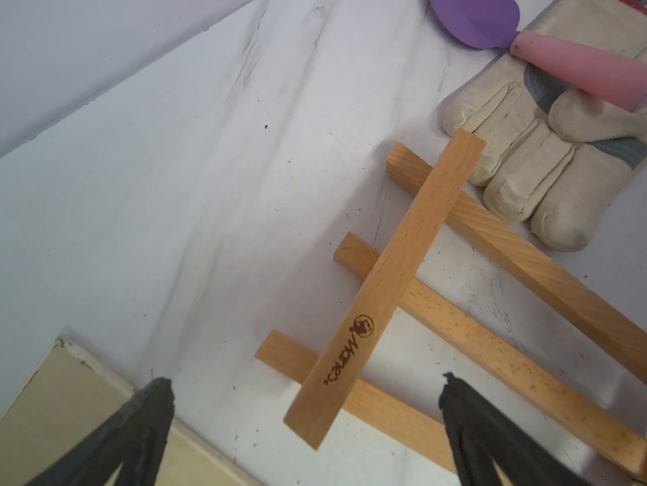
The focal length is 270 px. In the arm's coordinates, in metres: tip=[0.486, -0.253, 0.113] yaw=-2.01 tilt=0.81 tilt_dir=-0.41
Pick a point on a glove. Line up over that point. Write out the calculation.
Glove: pixel (567, 149)
Going straight down, the gripper lands at: (315, 378)
Offset right in the picture ≈ 0.200 m
Offset up in the picture ≈ 0.150 m
Picture right, in the arm's axes = (cos(yaw), sin(yaw)) = (cos(-2.01), sin(-2.01)) = (-0.425, -0.905)
Picture up, in the arm's axes = (-sin(yaw), cos(yaw)) = (0.905, -0.425)
Move = offset right · picture right + offset up · picture up = 0.200 · (-0.425, -0.905) + 0.150 · (0.905, -0.425) = (0.051, -0.245) m
Goal = tip + move = (0.486, -0.253) + (0.051, -0.245) = (0.537, -0.498) m
Length of the move = √(0.051² + (-0.245)²) = 0.250 m
Lined up to begin with (within 0.02 m)? 0.250 ≥ 0.02, so no
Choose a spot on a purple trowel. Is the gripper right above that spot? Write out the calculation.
Purple trowel: pixel (626, 82)
Going straight down, the gripper lands at: (315, 378)
Offset right in the picture ≈ 0.230 m
Offset up in the picture ≈ 0.183 m
Picture right, in the arm's axes = (cos(yaw), sin(yaw)) = (cos(-2.01), sin(-2.01)) = (-0.425, -0.905)
Picture up, in the arm's axes = (-sin(yaw), cos(yaw)) = (0.905, -0.425)
Move = offset right · picture right + offset up · picture up = 0.230 · (-0.425, -0.905) + 0.183 · (0.905, -0.425) = (0.068, -0.286) m
Goal = tip + move = (0.486, -0.253) + (0.068, -0.286) = (0.554, -0.539) m
Length of the move = √(0.068² + (-0.286)²) = 0.294 m
Lined up (within 0.02 m)? 0.294 ≥ 0.02, so no
